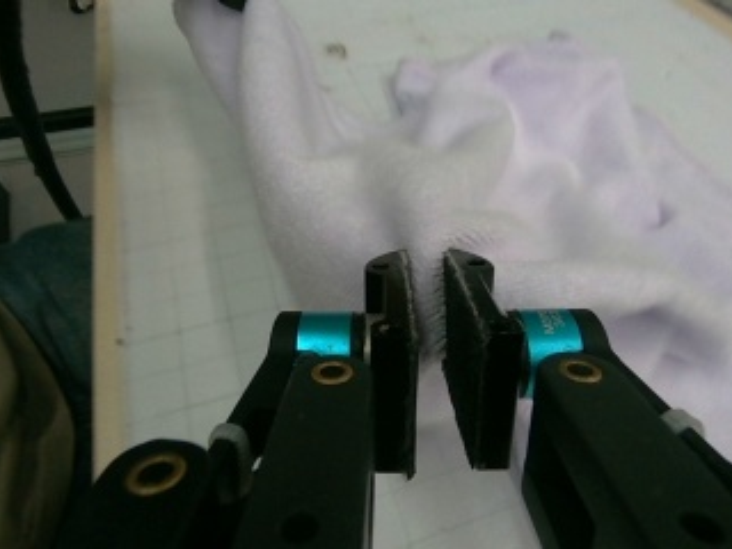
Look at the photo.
- Say which is nearer to the lens: pixel (458, 353) or pixel (72, 168).
- pixel (458, 353)
- So how far away from us is pixel (424, 209) in this picture? Roughly is fine.
- 0.13 m
- Which of pixel (671, 207) and pixel (81, 140) is the camera farther from?
- pixel (81, 140)
- Range to pixel (463, 335)? Roughly is fine.
- 0.09 m
